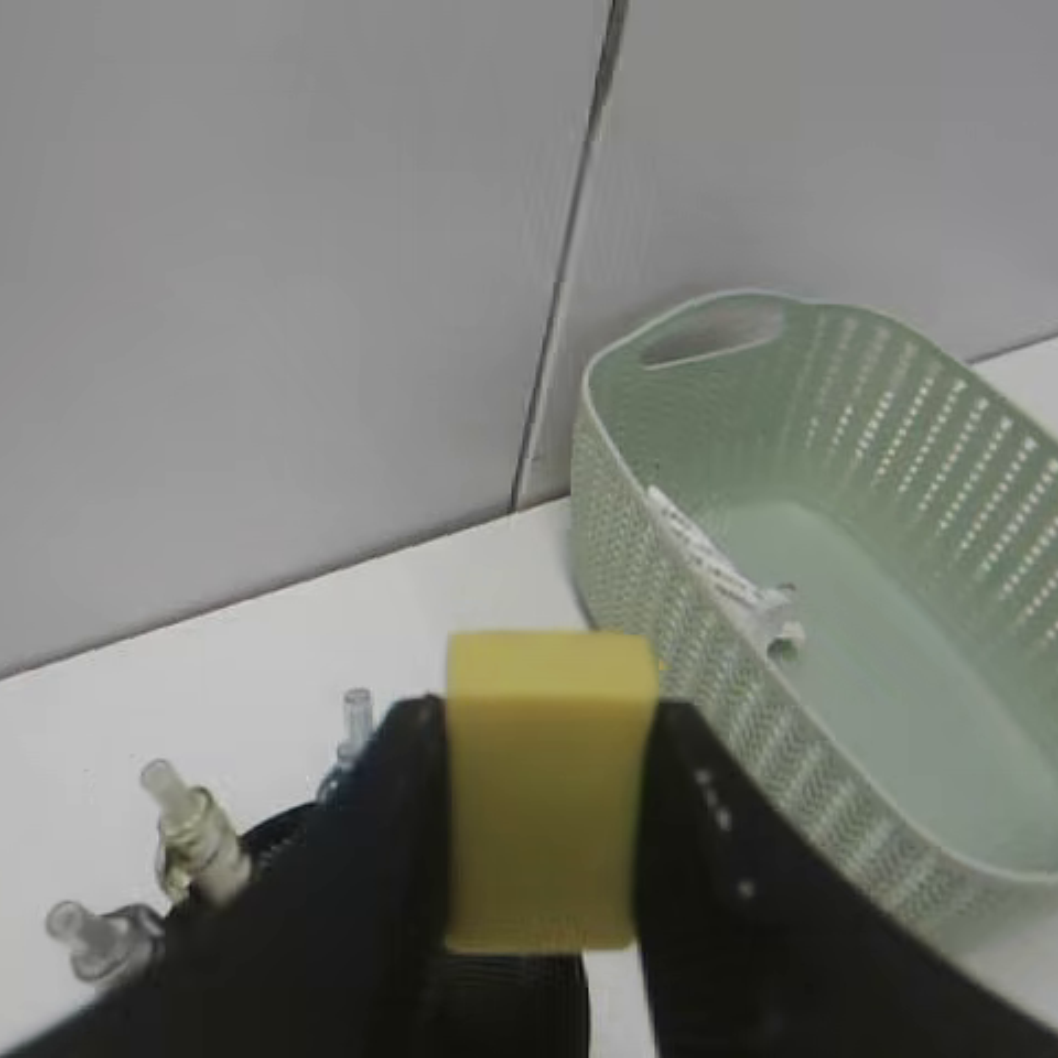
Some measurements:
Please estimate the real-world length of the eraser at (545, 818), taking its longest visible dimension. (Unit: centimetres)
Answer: End to end, the eraser at (545, 818) spans about 3.4 centimetres.
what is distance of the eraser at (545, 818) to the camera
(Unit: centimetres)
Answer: The eraser at (545, 818) is at a depth of 10.9 centimetres.
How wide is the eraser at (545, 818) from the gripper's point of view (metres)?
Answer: For the eraser at (545, 818), the width is 0.018 metres.
